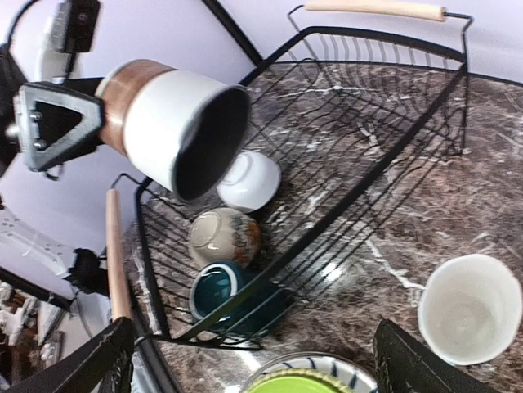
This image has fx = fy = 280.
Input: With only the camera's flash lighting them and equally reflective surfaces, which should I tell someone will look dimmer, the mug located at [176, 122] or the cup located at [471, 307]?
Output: The cup.
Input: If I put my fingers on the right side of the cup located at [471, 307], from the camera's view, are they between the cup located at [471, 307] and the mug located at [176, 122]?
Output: No.
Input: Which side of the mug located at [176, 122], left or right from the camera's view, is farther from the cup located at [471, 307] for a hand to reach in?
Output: Left.
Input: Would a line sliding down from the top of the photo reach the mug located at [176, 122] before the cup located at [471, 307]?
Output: Yes.
